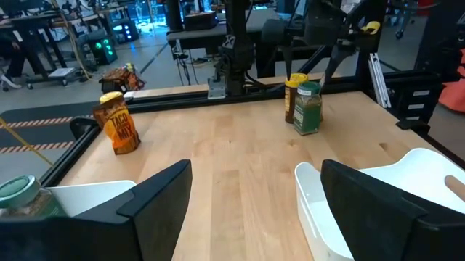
### Imagine looking back at the camera from the far side of the scene. Would the green-lidded jar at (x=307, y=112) be on your right or left compared to the green lid at (x=19, y=188)?
left

### Sweeping your eyes across the image from left to right, which do you reach first, the green-lidded jar or the green lid at (x=19, y=188)?
the green lid

### If the camera's far clipping plane were pulled steadily inward, which of the green-lidded jar or the green lid at (x=19, y=188) would get clipped first?
the green-lidded jar

### To push the yellow lid at (x=299, y=78) toward the gripper, which side of it should your hand go on, right or left, as seen from the camera?
right

### Cropping away the upper part of the picture bit by bit, which of the green lid at (x=19, y=188) or the yellow lid at (x=299, y=78) is the last to remain?
the green lid

